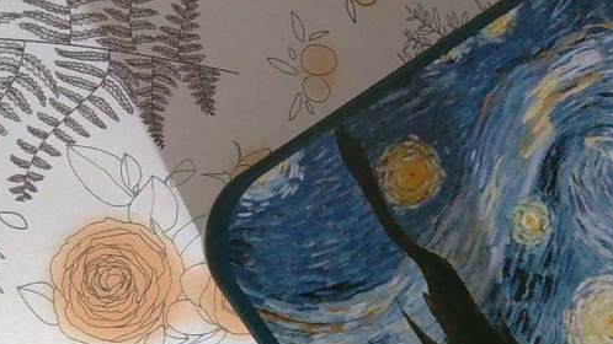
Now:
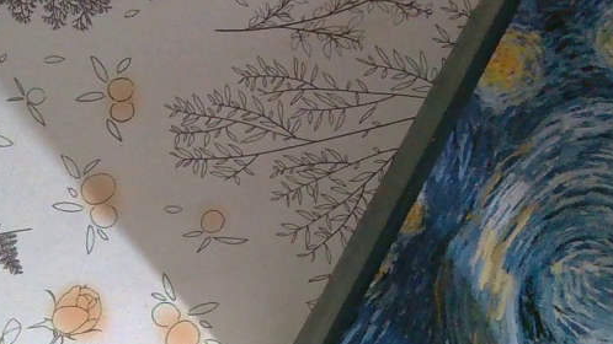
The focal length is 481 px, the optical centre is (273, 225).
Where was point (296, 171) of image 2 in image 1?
hidden
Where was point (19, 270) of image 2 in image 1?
[211, 111]
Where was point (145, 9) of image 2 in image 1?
out of view
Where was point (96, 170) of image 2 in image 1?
[322, 41]
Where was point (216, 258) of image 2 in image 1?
hidden
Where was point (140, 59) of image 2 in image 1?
out of view
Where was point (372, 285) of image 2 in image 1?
moved
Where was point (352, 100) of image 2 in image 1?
hidden
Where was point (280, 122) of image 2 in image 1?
hidden
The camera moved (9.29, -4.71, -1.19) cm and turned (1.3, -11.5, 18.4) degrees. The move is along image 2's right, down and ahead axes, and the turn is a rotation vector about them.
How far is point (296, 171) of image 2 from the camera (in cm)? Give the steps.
In image 1: hidden, so can't triangulate
Depth by eye: about 17.1 cm
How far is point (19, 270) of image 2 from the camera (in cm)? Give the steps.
In image 1: (211, 111)
Lens distortion: small
Corrected for the turn = (211, 111) rotated by (-1.3, 11.5, -18.4) degrees = (276, 133)
Disparity in x = 276 - 19 = 257 px
Pixels from centre = 276 - 273 = 3 px
Depth = (focal length * move right - pixels from centre * move ahead) / disparity = (481 * 9.29 - 3 * (-1.19)) / 257 = (4468.49 - (-3.57)) / 257 = 4472.06 / 257 = 17.4 cm
